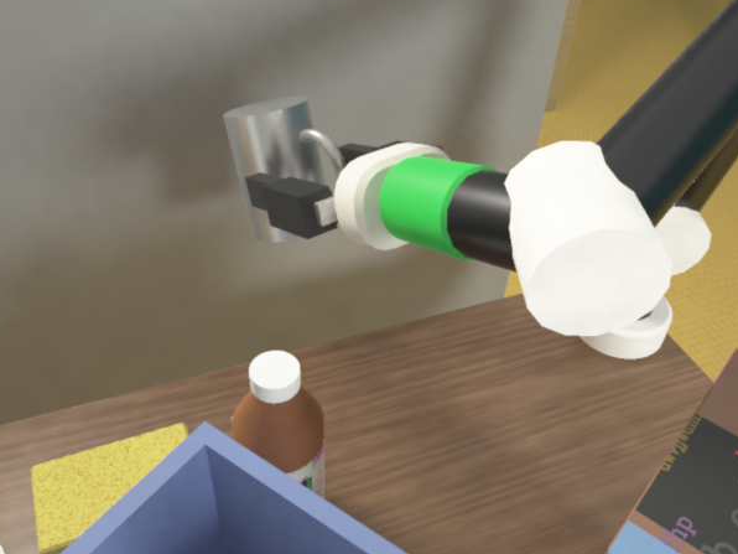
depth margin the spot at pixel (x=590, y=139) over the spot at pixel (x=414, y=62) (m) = 1.46
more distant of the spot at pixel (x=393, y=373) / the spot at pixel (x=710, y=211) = spot at pixel (x=710, y=211)
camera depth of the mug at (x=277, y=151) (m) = 0.57
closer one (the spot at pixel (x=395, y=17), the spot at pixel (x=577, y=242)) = spot at pixel (x=577, y=242)
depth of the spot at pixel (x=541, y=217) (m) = 0.34
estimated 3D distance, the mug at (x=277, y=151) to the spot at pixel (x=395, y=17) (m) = 0.22
